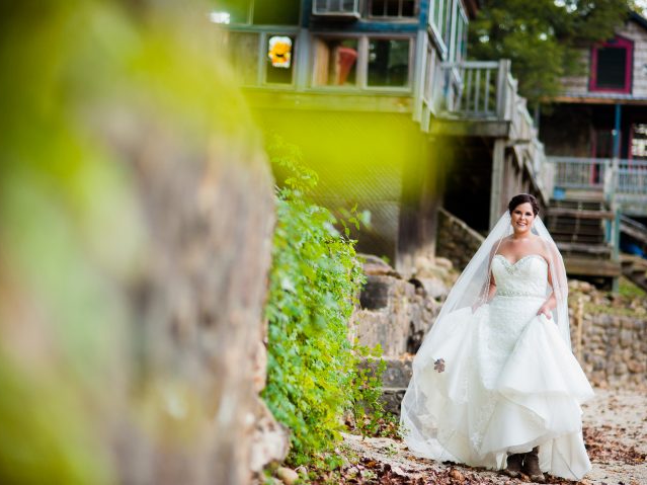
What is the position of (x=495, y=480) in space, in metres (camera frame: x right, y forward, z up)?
(1.17, 6.13, -1.61)

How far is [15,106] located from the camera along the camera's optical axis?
4.57 ft

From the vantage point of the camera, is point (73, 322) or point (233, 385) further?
point (233, 385)

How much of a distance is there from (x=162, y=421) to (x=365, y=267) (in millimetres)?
10777

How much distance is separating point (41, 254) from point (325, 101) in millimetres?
13143

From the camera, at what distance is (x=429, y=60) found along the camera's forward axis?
50.0 feet

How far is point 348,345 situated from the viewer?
591 centimetres

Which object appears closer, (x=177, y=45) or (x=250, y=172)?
(x=177, y=45)

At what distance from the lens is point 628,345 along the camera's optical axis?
54.6 feet

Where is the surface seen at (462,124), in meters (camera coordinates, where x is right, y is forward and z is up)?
(2.40, 15.62, 2.05)

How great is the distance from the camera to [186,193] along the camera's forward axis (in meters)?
1.89

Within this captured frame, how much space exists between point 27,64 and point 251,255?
3.80 feet

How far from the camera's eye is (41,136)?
4.54ft

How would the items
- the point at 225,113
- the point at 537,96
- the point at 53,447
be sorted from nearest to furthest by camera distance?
the point at 53,447 → the point at 225,113 → the point at 537,96

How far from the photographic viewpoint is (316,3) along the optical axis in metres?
14.5

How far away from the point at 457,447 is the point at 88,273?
18.7ft

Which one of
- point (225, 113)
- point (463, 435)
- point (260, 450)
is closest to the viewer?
point (225, 113)

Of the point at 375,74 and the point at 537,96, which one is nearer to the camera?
the point at 375,74

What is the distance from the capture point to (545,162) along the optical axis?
2474 centimetres

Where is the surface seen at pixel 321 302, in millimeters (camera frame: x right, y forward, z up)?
(-11, 4942, -326)

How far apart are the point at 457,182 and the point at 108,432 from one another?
63.2 ft

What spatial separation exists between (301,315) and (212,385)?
2.28 metres

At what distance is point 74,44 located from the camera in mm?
1521
